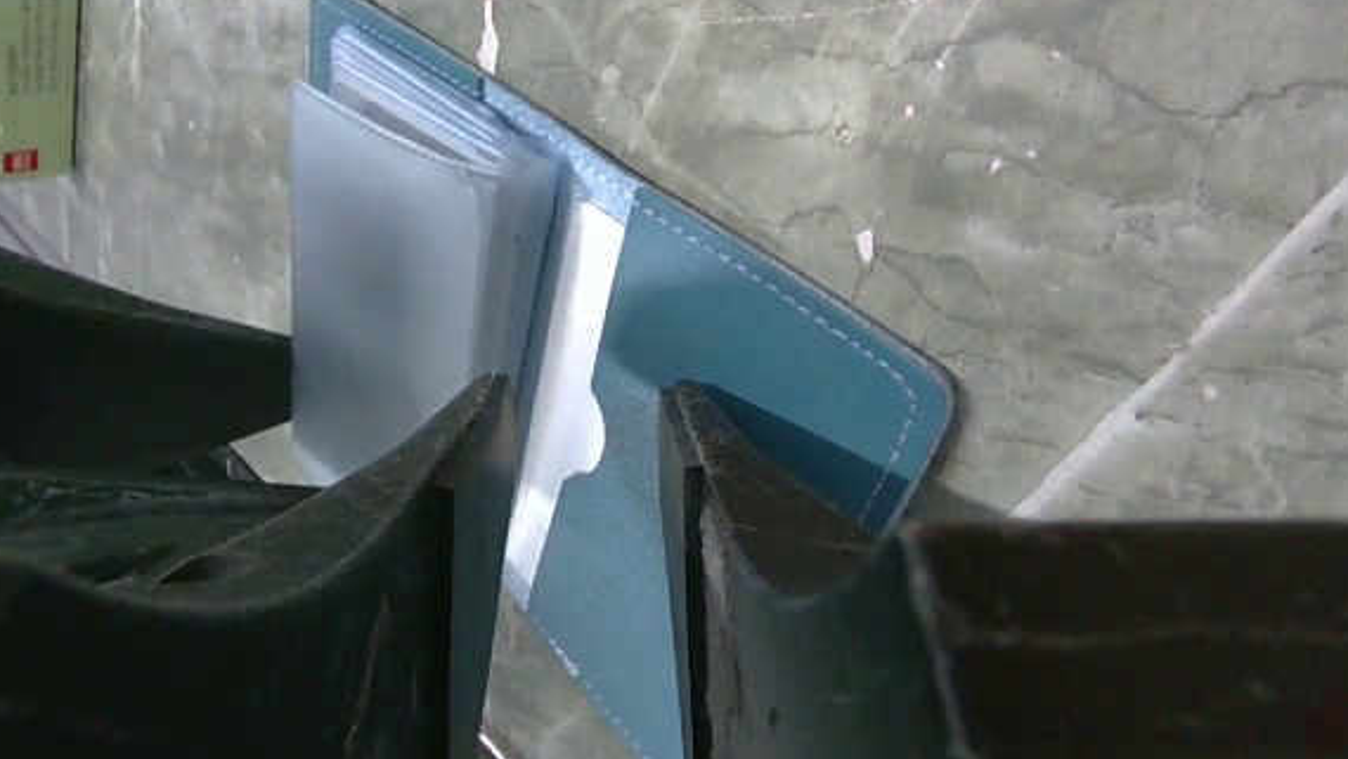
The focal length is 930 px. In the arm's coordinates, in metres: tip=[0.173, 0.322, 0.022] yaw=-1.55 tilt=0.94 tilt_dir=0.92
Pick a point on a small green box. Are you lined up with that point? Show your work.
Small green box: at (13, 8)
Where the gripper would land if lowered vertically: (648, 371)
Error right in the picture ~ -0.293 m
Error up in the picture ~ 0.046 m
Picture right, in the arm's axes = (cos(yaw), sin(yaw)) = (cos(-1.55), sin(-1.55)) = (0.021, -1.000)
Picture up, in the arm's axes = (-sin(yaw), cos(yaw)) = (1.000, 0.021)
Move = error right * picture right + error up * picture up = -0.293 * (0.021, -1.000) + 0.046 * (1.000, 0.021) = (0.040, 0.294) m
Goal = tip + move = (0.173, 0.322) + (0.040, 0.294) = (0.213, 0.616) m
Distance to move = sqrt(0.040**2 + 0.294**2) = 0.297 m
Lined up (within 0.02 m)? 0.297 >= 0.02, so no
